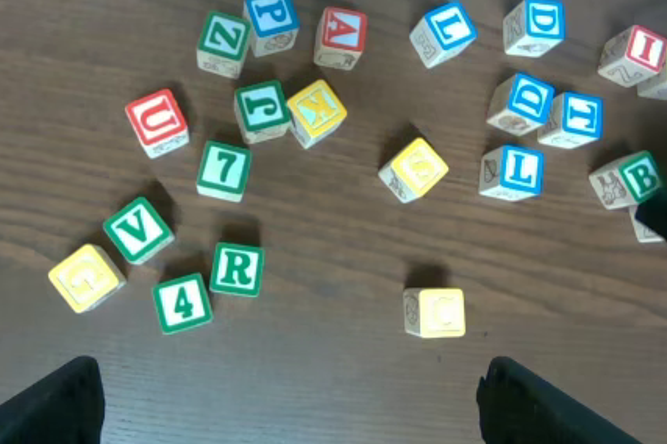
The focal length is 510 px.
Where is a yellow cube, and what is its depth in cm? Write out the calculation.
Pixel: (431, 305)
Edges: (405, 312), (464, 312)
Size in pixels = 464 - 405 = 59 px
Actual size: about 3.8 cm
Depth = focal length * actual size / size in pixels = 510 * 3.8 / 59 = 32.8 cm
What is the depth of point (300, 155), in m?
0.358
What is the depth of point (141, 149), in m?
0.343
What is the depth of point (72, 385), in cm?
8.5
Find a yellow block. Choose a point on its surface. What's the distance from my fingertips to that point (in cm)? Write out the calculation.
Where the fingertips would meet: pixel (282, 386), depth: about 9.5 cm
Yellow block: pixel (317, 110), depth: about 33.2 cm
Forward = object depth - fingertip depth = 33.2 - 9.5 = 23.7 cm
Right of the fingertips: about 2.0 cm
Down from the fingertips: about -9.7 cm
Total distance = sqrt(forward^2 + right^2 + down^2) = sqrt(23.7^2 + 2.0^2 + (-9.7)^2) = 25.7 cm
